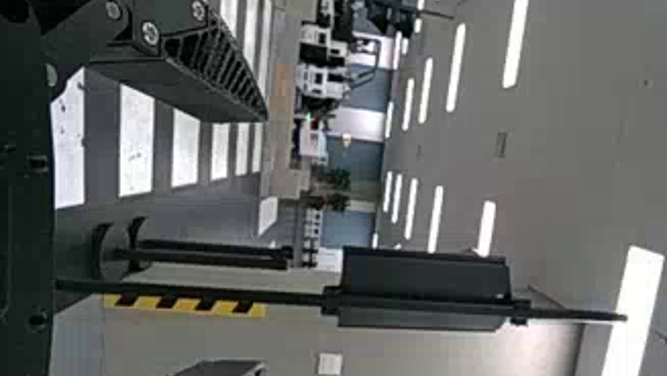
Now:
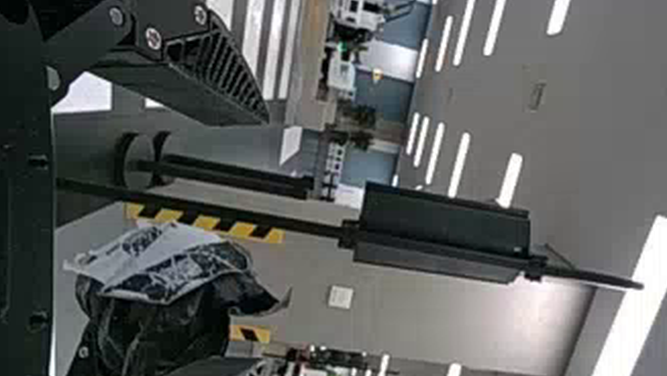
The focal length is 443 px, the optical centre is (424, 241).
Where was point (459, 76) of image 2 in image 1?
[426, 133]
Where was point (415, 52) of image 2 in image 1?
[381, 114]
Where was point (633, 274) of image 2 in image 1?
[616, 307]
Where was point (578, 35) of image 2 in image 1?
[533, 87]
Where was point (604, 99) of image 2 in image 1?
[564, 141]
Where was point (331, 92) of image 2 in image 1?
[304, 161]
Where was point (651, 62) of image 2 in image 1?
[601, 104]
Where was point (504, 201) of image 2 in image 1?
[483, 249]
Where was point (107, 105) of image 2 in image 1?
[81, 199]
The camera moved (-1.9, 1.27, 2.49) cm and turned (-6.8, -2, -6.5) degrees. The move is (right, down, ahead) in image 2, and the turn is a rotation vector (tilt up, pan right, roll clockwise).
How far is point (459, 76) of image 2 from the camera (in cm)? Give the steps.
Match in image 1: (426, 133)
Lens distortion: small
With the camera's turn undone = (426, 133) rotated by (6.8, 2, 6.5) degrees = (458, 77)
Shift in x = 458 - 459 = -1 px, too small to triangulate
Estimated depth ≈ 782.6 cm
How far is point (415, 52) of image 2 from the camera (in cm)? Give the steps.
Match in image 1: (381, 114)
Lens distortion: small
With the camera's turn undone = (381, 114) rotated by (6.8, 2, 6.5) degrees = (413, 52)
Shift in x = 413 - 415 = -2 px, too small to triangulate
Estimated depth ≈ 1081.0 cm
